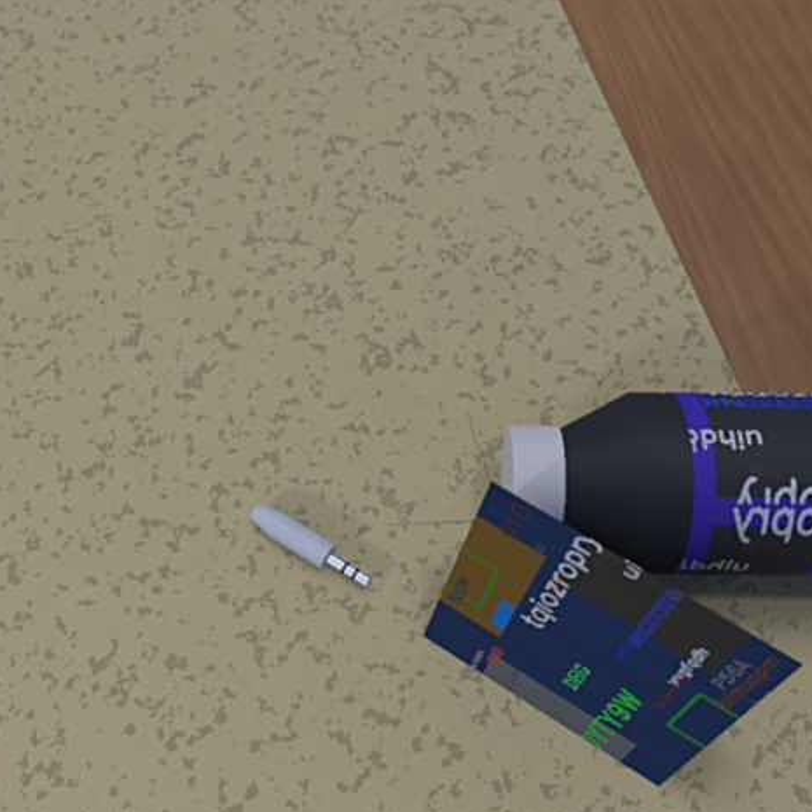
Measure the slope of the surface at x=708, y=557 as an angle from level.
Around 70°.
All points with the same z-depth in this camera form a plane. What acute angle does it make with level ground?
Around 24°.
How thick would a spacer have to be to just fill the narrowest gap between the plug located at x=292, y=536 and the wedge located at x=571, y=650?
Around 20 mm.
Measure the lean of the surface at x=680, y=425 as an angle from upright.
Around 72°.
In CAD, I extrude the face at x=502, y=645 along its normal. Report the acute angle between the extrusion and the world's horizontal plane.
Around 22°.
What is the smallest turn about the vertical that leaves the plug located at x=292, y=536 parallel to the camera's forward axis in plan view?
Around 57°.
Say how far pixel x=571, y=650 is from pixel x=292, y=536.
Around 84 mm.
